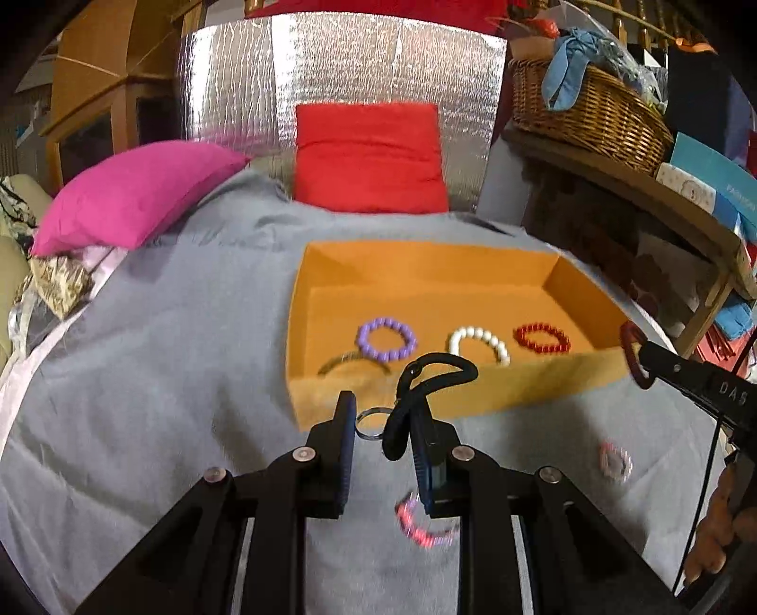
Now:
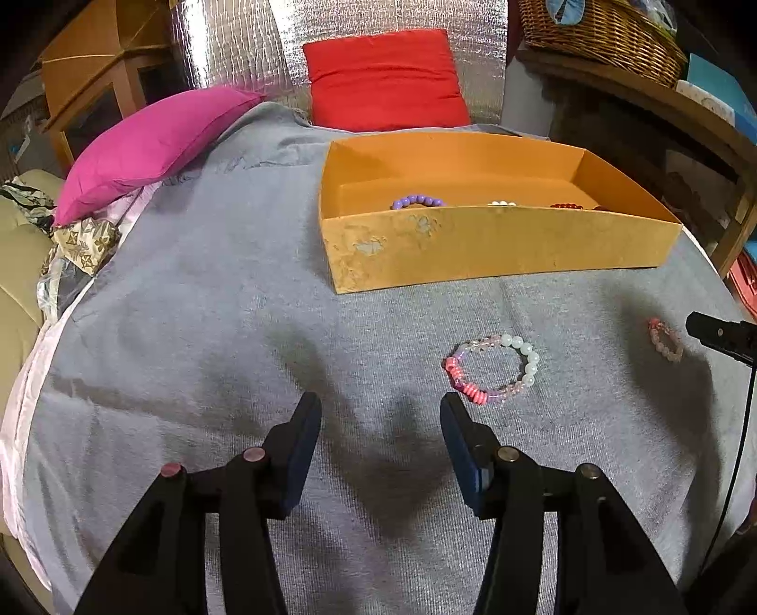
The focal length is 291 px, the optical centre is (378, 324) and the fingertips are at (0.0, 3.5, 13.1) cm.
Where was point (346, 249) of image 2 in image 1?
[311, 404]
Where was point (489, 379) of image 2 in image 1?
[436, 524]
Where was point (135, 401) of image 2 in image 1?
[108, 496]
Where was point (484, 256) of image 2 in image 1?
[444, 404]
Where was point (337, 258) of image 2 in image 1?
[302, 409]
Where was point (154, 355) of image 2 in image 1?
[124, 453]
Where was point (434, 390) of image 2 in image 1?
[386, 533]
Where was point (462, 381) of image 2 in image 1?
[411, 526]
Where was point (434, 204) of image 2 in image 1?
[401, 334]
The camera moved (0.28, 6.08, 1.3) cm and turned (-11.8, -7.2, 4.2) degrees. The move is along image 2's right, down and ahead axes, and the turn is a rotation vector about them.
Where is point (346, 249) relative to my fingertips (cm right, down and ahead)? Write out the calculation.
In image 1: (311, 404)
Lens distortion: small
Corrected for the turn = (311, 404) rotated by (11.8, 7.2, -4.2) degrees = (354, 344)
Shift in y = 344 − 249 = 95 px
Pixels from centre = 344 − 324 = 20 px
Depth = (focal length × move down − pixels from centre × move ahead) ÷ shift = (291 × 6.08 − 20 × 1.3) ÷ 95 = (1769.28 − 26) ÷ 95 = 1743.28 ÷ 95 = 18.4 cm
Right of the camera = (x − centre x) × depth ÷ focal length = (346 − 378) × 18.4 ÷ 291 = -2.0 cm
Down from the camera = (y − centre y) × depth ÷ focal length = (249 − 324) × 18.4 ÷ 291 = -4.7 cm
From the fingertips = (right, down, depth) − fingertips = (-2.0, -4.7, 18.4) − (0.0, 3.5, 13.1) = (-2.0, -8.2, 5.3) cm
Would the fingertips close on that exact spot? no
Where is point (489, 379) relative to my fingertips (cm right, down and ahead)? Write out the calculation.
In image 1: (436, 524)
Lens distortion: too large to triangulate
Depth ≈ 16.0 cm
Right of the camera ≈ 6.6 cm
Down from the camera ≈ 3.3 cm
From the fingertips = (right, down, depth) − fingertips = (6.6, 3.3, 16.0) − (0.0, 3.5, 13.1) = (6.6, -0.2, 2.9) cm
Would the fingertips close on that exact spot? no
